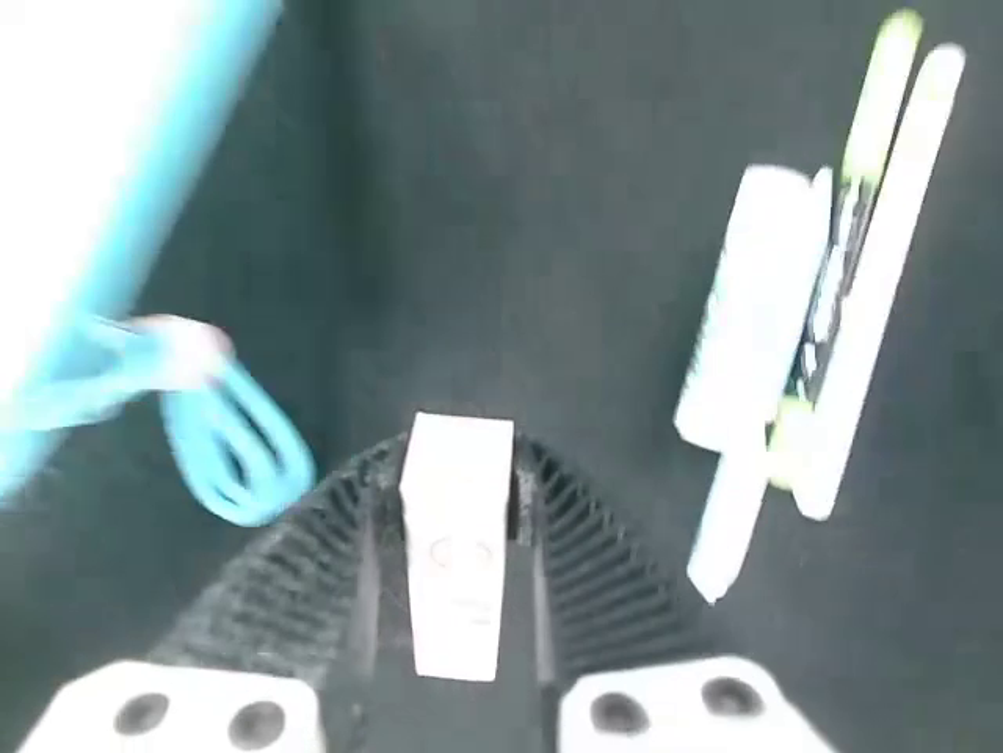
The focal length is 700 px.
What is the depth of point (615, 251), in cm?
22.7
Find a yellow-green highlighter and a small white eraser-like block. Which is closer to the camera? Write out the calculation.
Yellow-green highlighter: pixel (854, 174), depth ≈ 22.5 cm
Small white eraser-like block: pixel (458, 565), depth ≈ 12.8 cm
Comparison: 12.8 < 22.5
Closer to the camera: small white eraser-like block
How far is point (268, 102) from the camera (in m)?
0.218
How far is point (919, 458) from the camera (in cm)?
23.8
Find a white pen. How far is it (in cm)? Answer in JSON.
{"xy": [878, 267], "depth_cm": 22.6}
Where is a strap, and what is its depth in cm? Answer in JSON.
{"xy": [234, 447], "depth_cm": 22.0}
